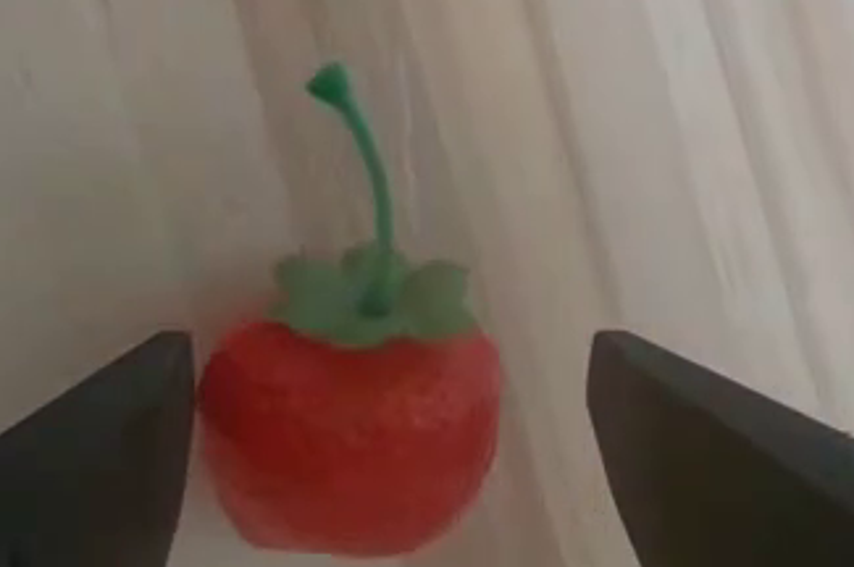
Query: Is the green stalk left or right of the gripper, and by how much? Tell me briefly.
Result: About 0.01 m to the left, I think.
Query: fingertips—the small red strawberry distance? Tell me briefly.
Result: 0.01 m, roughly.
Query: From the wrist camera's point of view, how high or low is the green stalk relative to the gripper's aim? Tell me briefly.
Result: 0.03 m up in the tool frame.
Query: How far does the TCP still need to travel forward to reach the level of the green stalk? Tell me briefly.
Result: 0.04 m more.
